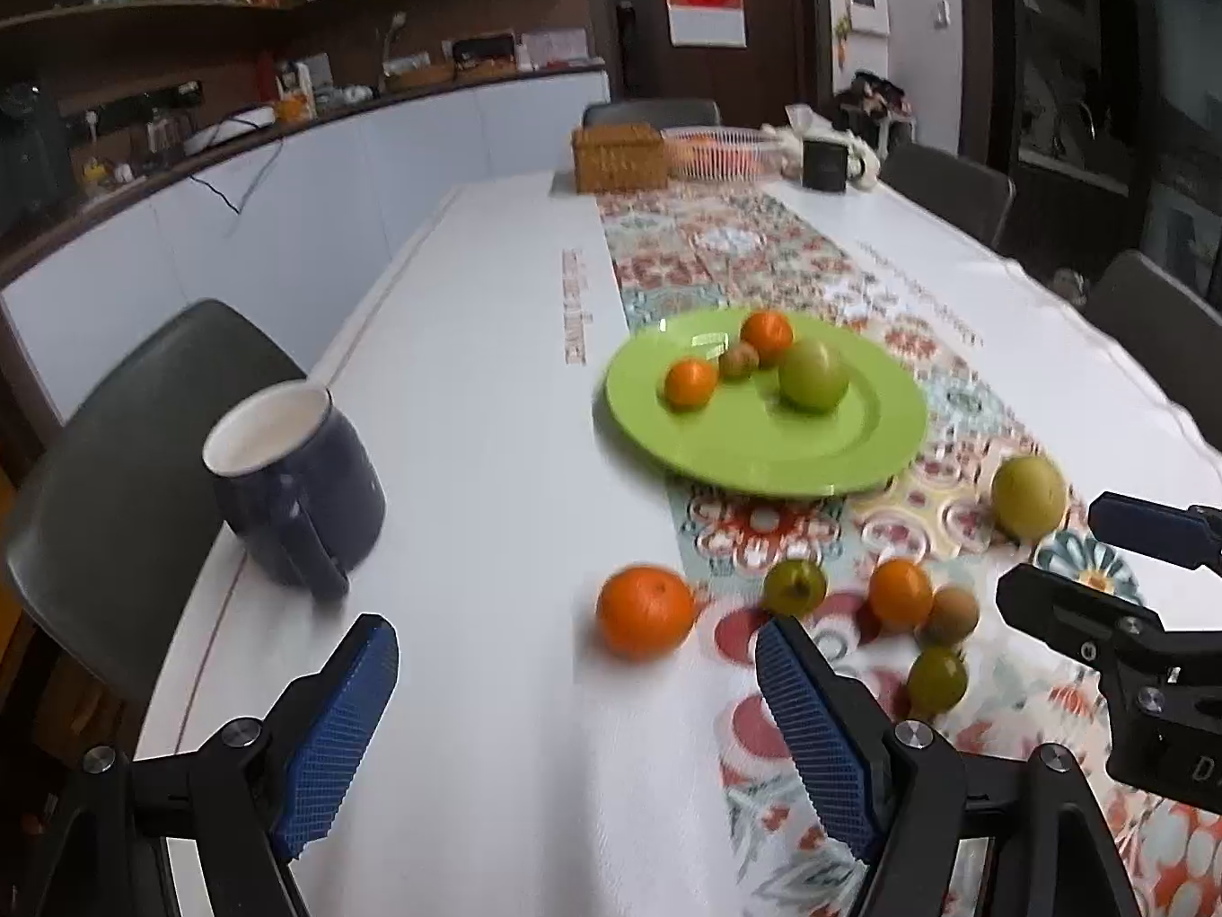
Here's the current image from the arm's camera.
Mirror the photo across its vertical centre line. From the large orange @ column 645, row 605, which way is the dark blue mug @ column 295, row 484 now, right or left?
right
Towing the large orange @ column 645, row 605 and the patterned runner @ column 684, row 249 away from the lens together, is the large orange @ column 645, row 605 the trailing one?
yes
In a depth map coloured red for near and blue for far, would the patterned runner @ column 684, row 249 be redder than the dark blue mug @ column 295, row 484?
no
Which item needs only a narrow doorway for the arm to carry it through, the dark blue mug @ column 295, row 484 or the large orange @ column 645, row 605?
the large orange
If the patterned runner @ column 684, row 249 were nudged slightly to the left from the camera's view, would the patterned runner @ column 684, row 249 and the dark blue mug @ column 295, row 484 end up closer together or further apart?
closer together
